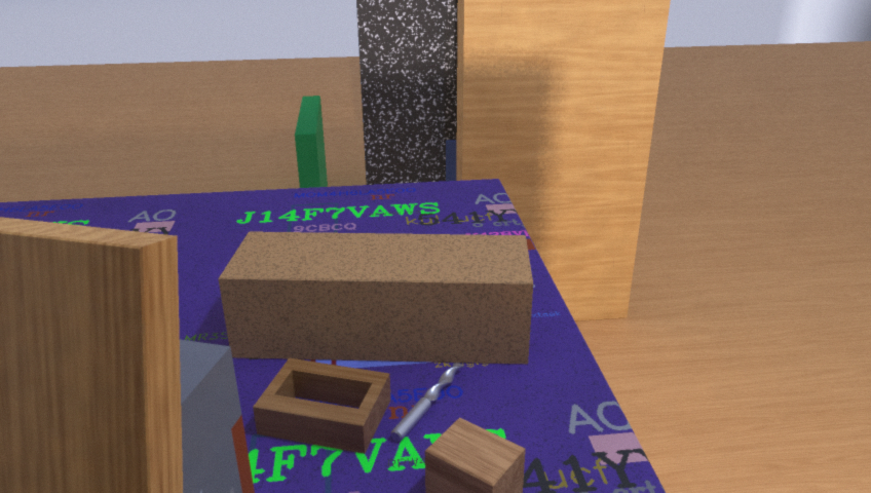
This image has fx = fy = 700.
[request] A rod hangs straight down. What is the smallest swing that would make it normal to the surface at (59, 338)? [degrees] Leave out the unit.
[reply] 75
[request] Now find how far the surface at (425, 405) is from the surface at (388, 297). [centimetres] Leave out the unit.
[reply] 7.2
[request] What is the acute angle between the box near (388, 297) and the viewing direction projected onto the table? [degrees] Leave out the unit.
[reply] 87
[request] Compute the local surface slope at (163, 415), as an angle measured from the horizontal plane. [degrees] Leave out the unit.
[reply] 90
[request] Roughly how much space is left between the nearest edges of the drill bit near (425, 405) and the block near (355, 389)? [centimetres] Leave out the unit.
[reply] 1.0
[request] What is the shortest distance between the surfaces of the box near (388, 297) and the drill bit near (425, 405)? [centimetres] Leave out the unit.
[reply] 0.6
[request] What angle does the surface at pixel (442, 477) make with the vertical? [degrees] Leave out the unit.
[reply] 0
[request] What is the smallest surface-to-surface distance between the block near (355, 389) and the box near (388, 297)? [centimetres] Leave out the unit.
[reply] 2.5
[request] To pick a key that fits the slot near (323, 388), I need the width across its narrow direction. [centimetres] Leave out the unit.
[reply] 2.4
